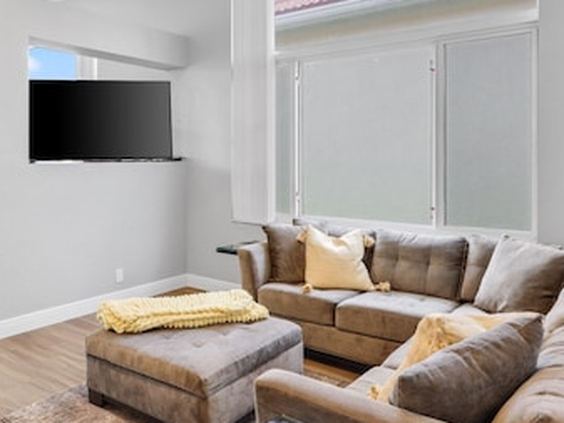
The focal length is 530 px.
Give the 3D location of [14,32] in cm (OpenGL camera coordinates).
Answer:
(-193, 129, -349)

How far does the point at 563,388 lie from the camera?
1400mm

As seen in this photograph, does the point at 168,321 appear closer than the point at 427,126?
Yes

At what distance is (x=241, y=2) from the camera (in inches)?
179

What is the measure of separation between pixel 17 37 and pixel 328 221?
2787 mm

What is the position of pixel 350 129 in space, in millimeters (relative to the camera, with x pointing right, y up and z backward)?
(537, 671, -4296)

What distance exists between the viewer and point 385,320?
3.16 m

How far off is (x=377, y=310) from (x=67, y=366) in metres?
1.91

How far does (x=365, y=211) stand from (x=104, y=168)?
7.12 feet

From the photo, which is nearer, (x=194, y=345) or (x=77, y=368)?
(x=194, y=345)

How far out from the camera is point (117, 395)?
103 inches

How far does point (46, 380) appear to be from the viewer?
3.04 m

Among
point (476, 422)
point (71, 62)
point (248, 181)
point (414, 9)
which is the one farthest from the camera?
point (71, 62)

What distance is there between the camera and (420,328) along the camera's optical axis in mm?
1759

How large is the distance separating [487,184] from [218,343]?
2.19 metres

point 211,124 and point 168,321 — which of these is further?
point 211,124

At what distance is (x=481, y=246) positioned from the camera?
3.41m

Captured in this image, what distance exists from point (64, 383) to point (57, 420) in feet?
1.46

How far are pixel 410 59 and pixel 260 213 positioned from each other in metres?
1.76

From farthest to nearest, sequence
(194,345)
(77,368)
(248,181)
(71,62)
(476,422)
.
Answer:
(71,62) → (248,181) → (77,368) → (194,345) → (476,422)

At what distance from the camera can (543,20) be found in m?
3.35

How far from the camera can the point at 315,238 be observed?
145 inches

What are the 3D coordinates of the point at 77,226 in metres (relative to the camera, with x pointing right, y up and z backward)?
(-1.66, -0.12, -4.13)
